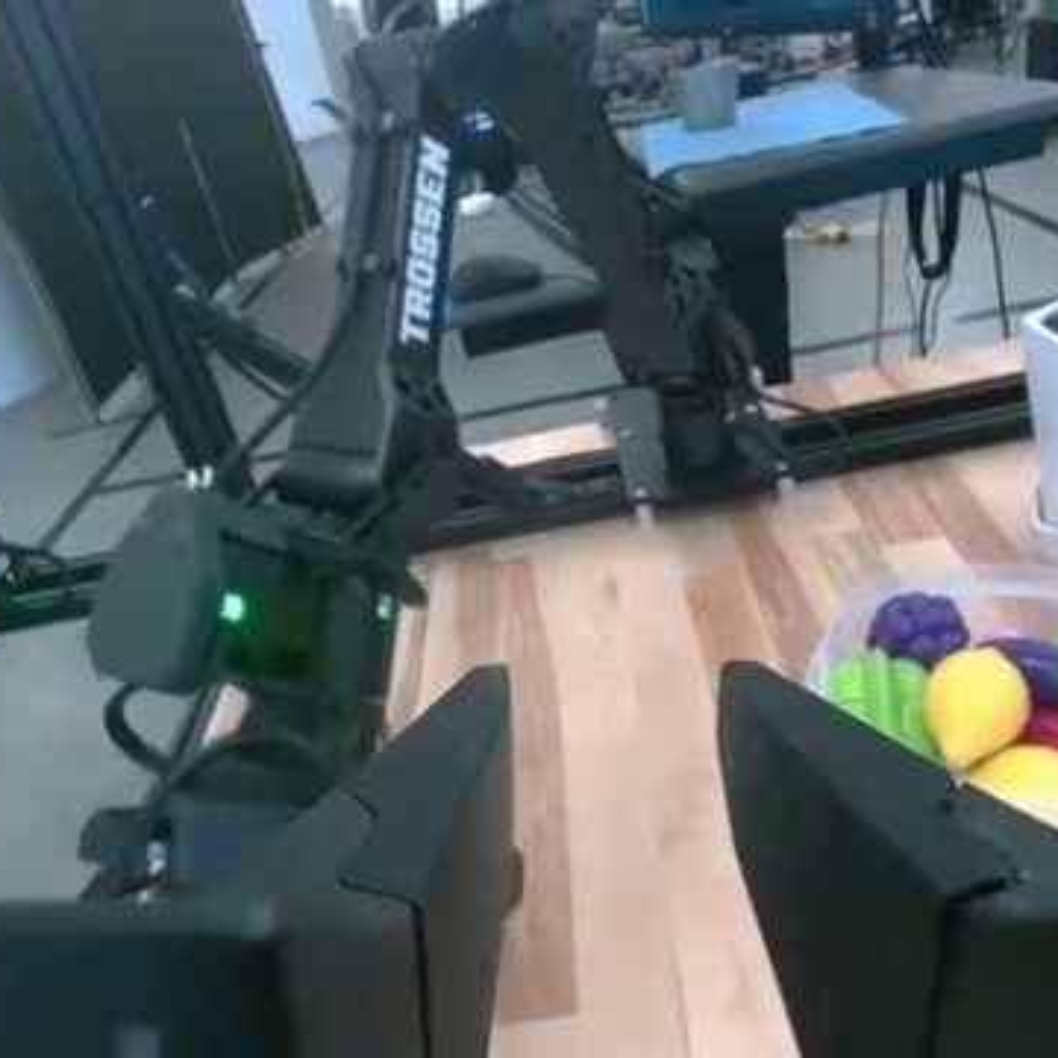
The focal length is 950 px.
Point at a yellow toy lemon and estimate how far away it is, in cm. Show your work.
Pixel: (977, 686)
Edge pixels: (930, 726), (1024, 679)
Apparent span = √((1024 - 930)² + (726 - 679)²) = 105 px
Physical span ≈ 4.5 cm
Distance = focal length × physical span / apparent span = 950 × 4.5 / 105 = 40.7 cm
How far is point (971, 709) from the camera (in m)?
0.410
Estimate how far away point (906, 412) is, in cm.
74.6
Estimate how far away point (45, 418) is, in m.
3.940
